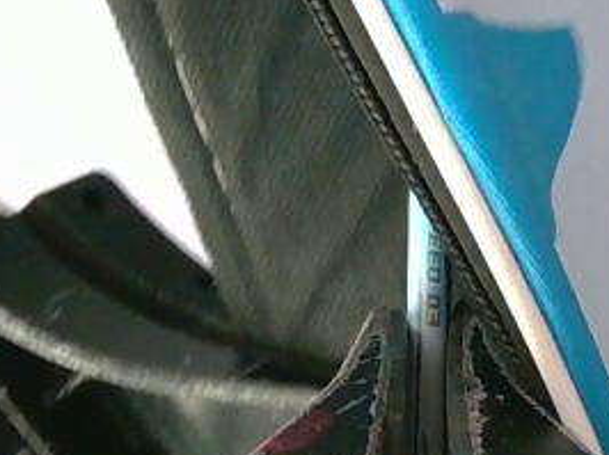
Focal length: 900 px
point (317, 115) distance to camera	6.3 in
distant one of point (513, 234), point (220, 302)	Point (220, 302)
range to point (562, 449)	3.4 in
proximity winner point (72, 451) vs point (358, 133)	Point (358, 133)
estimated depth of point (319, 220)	6.5 in
